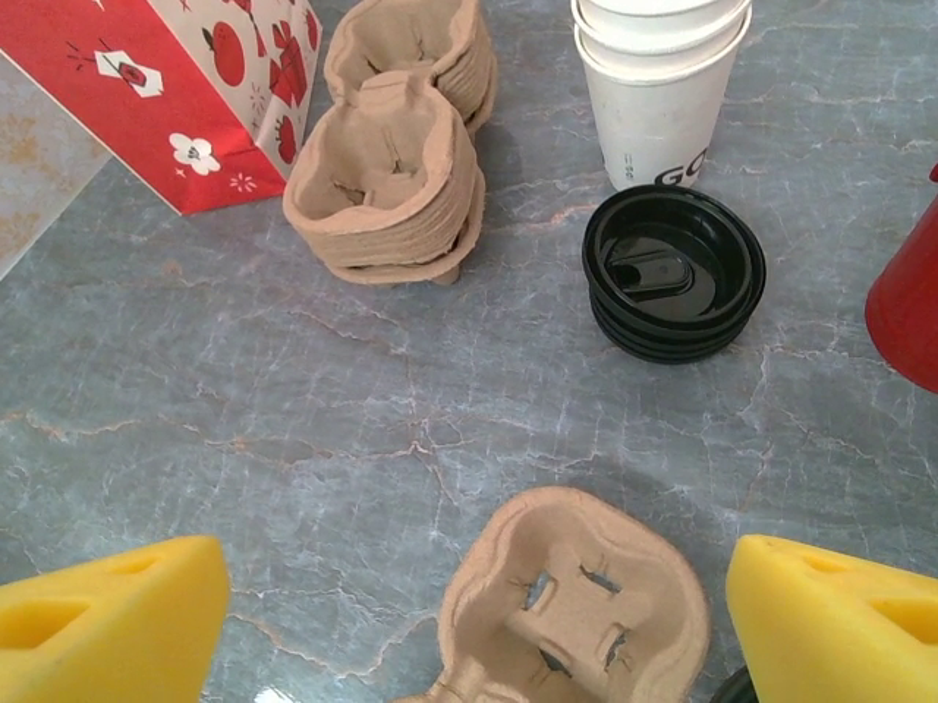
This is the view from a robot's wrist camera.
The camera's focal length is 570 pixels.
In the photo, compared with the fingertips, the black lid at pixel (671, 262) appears higher.
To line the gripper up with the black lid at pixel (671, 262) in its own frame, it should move 4.1 in right and 0.8 in down.
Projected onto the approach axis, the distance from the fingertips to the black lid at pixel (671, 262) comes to 8.8 in.
